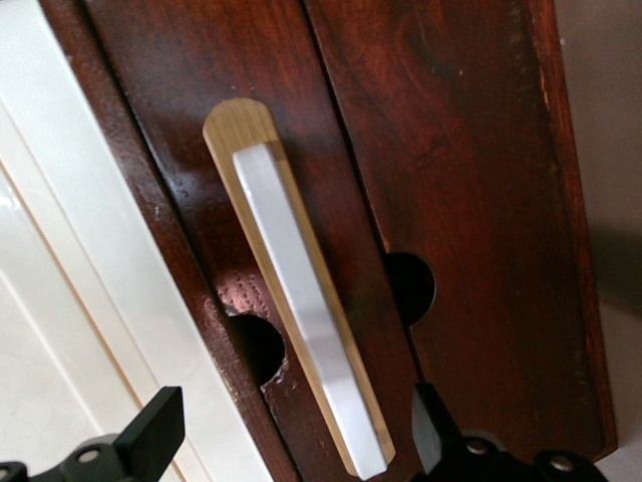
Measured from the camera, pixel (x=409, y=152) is 18 cm away.
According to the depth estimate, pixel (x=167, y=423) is 13 cm from the camera.
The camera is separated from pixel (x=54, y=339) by 17 cm.
